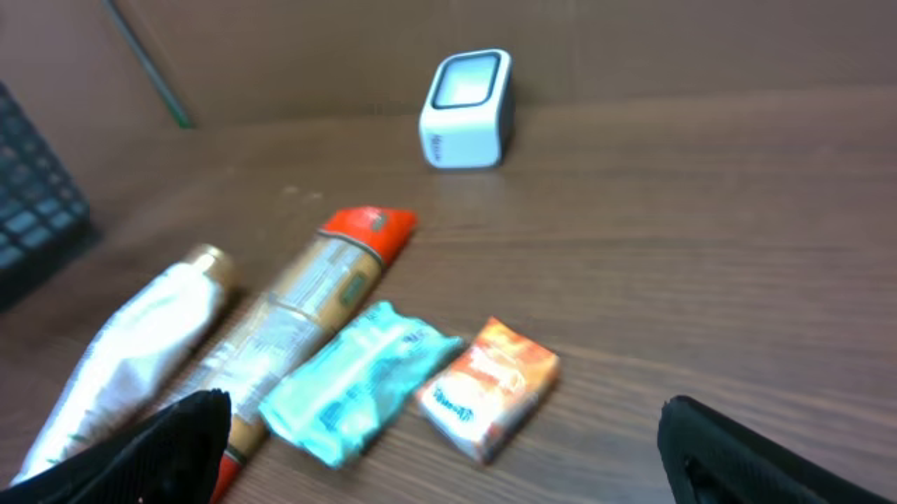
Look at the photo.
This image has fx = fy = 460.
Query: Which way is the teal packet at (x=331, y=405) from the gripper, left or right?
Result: left
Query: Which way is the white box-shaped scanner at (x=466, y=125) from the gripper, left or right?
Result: right
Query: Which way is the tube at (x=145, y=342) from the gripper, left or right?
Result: left
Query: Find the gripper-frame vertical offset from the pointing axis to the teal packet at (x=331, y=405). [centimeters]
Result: 12.5 cm down
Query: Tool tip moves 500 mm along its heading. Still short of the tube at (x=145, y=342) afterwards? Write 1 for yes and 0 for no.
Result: 0
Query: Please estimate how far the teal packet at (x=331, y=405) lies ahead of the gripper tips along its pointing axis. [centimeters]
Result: ~13.5 cm
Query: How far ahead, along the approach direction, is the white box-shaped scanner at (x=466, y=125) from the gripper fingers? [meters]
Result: ~0.418 m
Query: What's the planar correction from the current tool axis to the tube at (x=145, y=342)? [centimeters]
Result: 23.6 cm left / 14.1 cm down
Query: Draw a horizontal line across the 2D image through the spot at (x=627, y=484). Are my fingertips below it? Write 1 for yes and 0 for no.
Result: 0
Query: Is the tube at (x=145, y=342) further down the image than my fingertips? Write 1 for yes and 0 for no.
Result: 0
